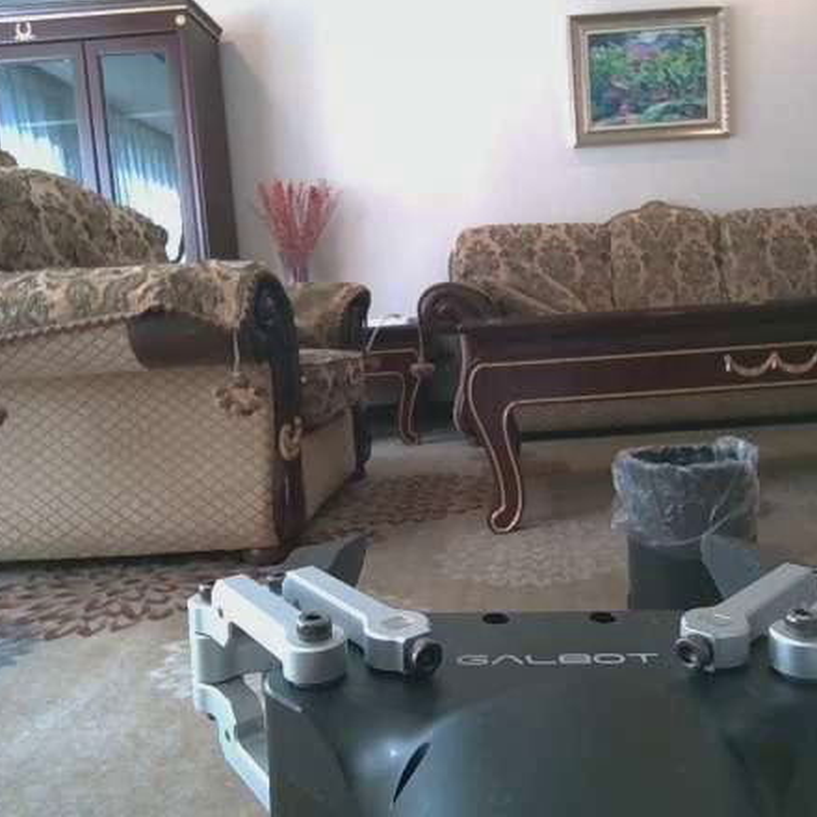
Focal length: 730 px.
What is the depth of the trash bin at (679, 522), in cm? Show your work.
Actual size ~ 21.9 cm
Opposite edges: (613, 522), (754, 522)
Size in pixels = 754 - 613 = 141 px
Depth = focal length * actual size / size in pixels = 730 * 21.9 / 141 = 113.4 cm
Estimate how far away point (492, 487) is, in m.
2.185
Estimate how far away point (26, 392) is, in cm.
150.1
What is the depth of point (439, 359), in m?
3.180
